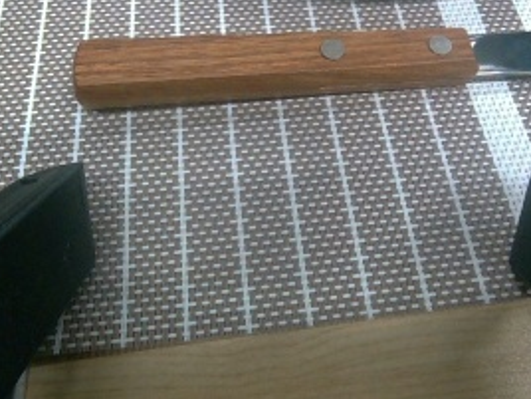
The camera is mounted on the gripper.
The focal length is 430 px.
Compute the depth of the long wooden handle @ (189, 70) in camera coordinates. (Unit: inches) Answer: Approximately 4.0 in
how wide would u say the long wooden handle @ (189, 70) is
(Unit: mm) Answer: Approximately 15 mm
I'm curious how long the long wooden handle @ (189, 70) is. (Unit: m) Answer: Approximately 0.098 m
